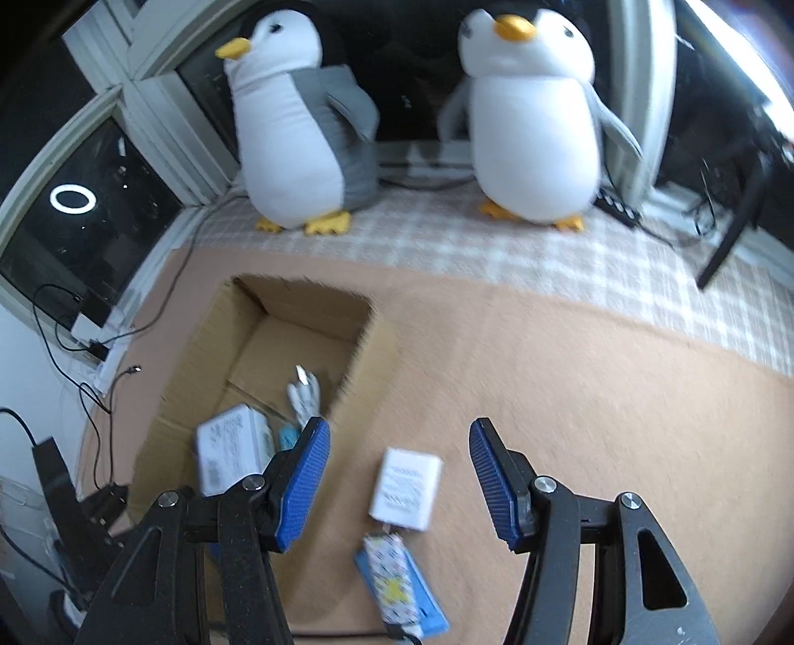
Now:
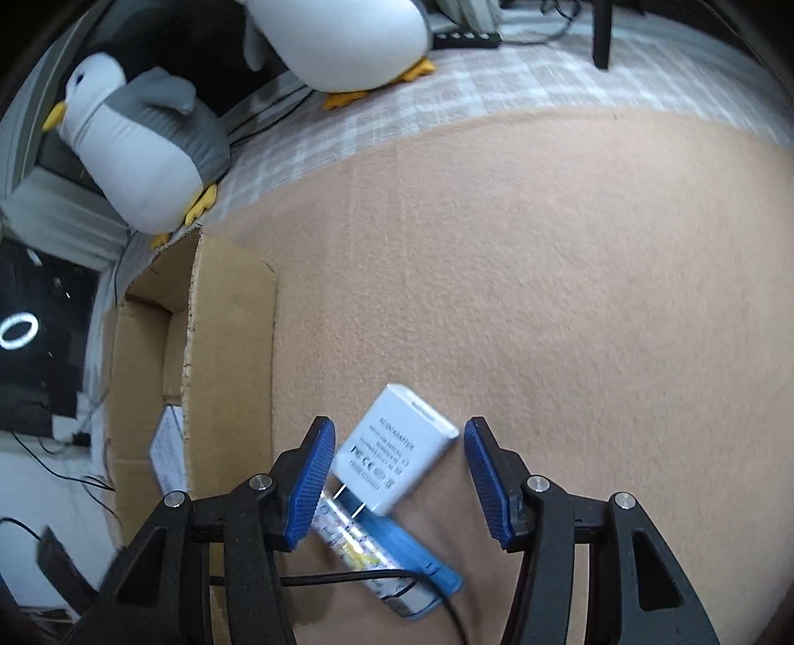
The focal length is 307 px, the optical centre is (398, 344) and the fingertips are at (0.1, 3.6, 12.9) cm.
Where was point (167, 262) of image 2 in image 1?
[307, 291]
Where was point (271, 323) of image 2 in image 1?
[381, 393]
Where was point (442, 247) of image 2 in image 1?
[535, 406]
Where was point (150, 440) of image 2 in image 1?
[204, 418]
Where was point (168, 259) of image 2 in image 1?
[311, 291]
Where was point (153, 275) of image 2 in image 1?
[280, 286]
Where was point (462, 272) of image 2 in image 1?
[541, 430]
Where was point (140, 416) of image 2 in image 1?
[200, 391]
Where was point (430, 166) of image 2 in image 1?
[552, 334]
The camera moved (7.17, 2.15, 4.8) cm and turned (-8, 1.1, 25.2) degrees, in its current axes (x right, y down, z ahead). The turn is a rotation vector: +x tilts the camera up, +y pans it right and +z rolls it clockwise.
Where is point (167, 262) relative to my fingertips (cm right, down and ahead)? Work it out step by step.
Match in image 1: (307, 291)
Lens distortion: too large to triangulate
Estimated depth ~ 16.1 cm
Right of the camera ~ -15.9 cm
Down from the camera ~ -5.7 cm
From the fingertips = (right, down, depth) - fingertips = (-15.9, -5.7, 16.1) - (0.1, 3.6, 12.9) = (-16.0, -9.3, 3.2) cm
Would closing now pinch that exact spot? no
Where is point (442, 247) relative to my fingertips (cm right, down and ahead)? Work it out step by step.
Match in image 1: (535, 406)
Lens distortion: too large to triangulate
Estimated depth ~ 14.7 cm
Right of the camera ~ 2.2 cm
Down from the camera ~ -4.8 cm
From the fingertips = (right, down, depth) - fingertips = (2.2, -4.8, 14.7) - (0.1, 3.6, 12.9) = (2.1, -8.4, 1.8) cm
Would closing now pinch that exact spot? no
